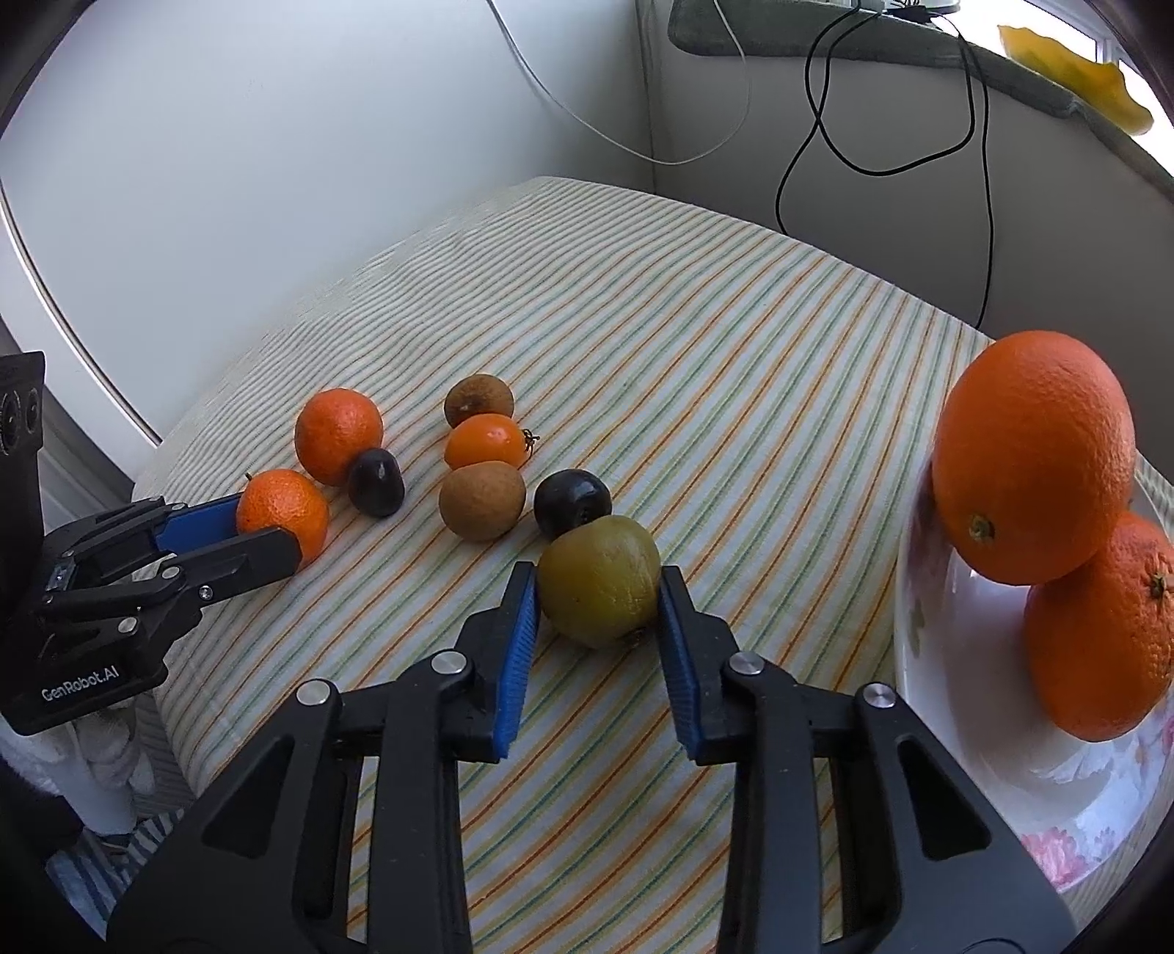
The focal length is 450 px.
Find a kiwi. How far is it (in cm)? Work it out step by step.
Pixel: (483, 392)
Edge pixels: (443, 404), (511, 392)
Size in the image = √((511 − 443)² + (404 − 392)²) = 69 px
Physical size ≈ 2.7 cm
Distance = focal length × physical size ÷ size in the image = 450 × 2.7 ÷ 69 = 17.6 cm
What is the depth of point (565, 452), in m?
0.17
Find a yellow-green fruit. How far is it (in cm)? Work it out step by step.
Pixel: (601, 571)
Edge pixels: (543, 610), (658, 553)
Size in the image = √((658 − 543)² + (610 − 553)²) = 128 px
Physical size ≈ 3.2 cm
Distance = focal length × physical size ÷ size in the image = 450 × 3.2 ÷ 128 = 11.2 cm
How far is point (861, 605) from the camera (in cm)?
11.4
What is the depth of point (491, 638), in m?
0.09
